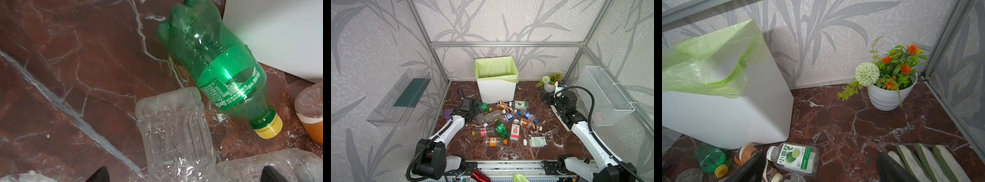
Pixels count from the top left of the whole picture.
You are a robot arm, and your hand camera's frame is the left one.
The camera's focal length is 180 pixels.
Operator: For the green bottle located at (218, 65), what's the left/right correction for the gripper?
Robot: 31 mm right
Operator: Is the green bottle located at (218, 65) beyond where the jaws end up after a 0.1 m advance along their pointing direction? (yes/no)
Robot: no
